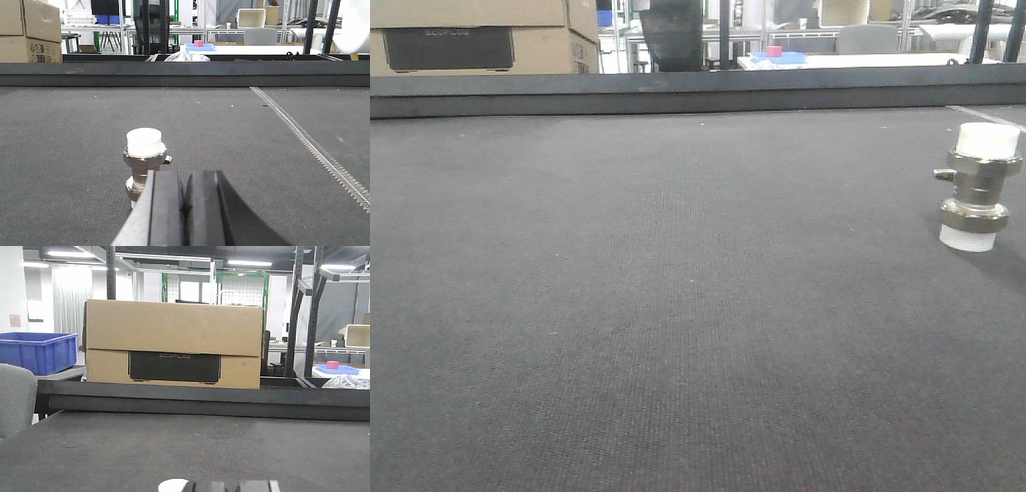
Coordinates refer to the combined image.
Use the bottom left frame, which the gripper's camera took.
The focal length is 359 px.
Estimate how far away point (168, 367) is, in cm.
93.5
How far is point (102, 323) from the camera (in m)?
0.915
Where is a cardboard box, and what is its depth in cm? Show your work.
Position in the image: (173, 342)
Opposite edges: (170, 384), (174, 303)
Span in the image = √((174 − 170)² + (384 − 303)²) = 81 px
True span ≈ 21.1 cm
Depth = focal length × true span / span in the image = 359 × 21.1 / 81 = 93.5 cm
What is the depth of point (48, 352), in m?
1.534
